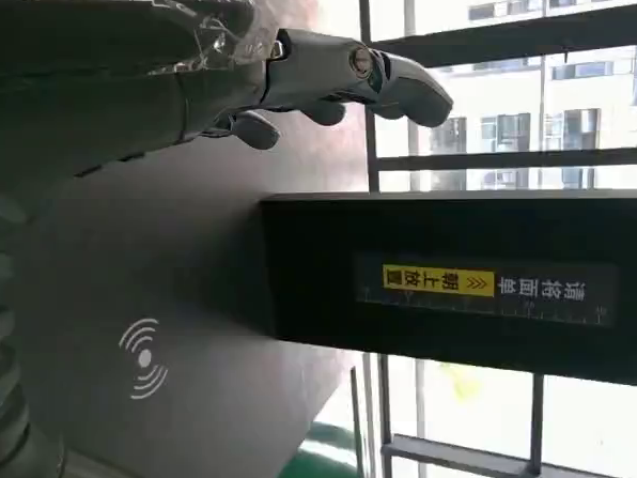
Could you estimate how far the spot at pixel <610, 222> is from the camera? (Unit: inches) Maybe 12.5 in.
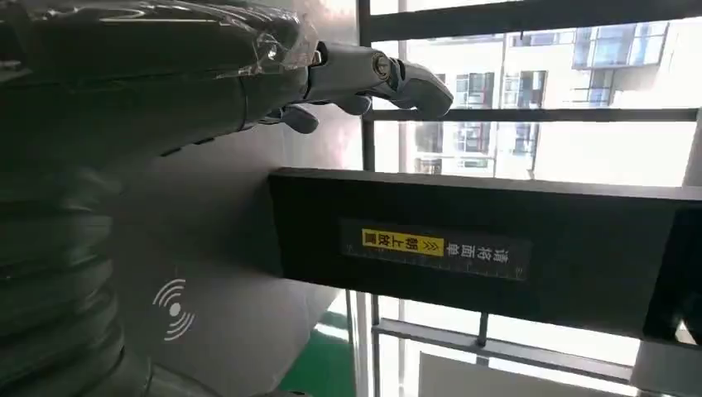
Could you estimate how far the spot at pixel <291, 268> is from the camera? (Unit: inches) Maybe 17.9 in.
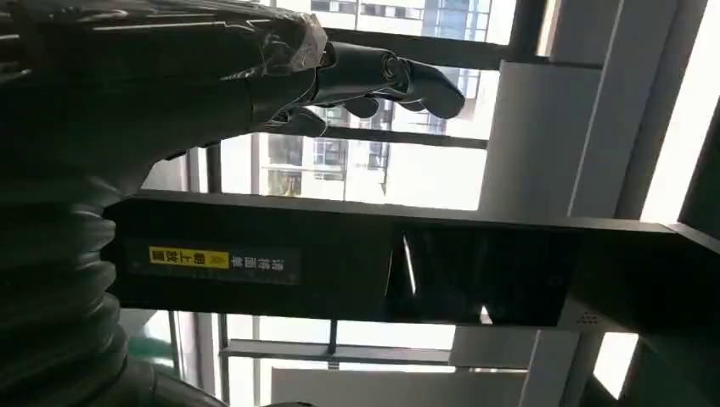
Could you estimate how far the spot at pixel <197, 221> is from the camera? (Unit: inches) Maybe 16.3 in.
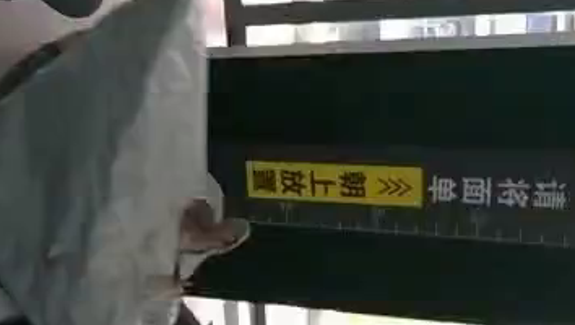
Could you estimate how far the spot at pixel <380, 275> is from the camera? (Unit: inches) Maybe 14.9 in.
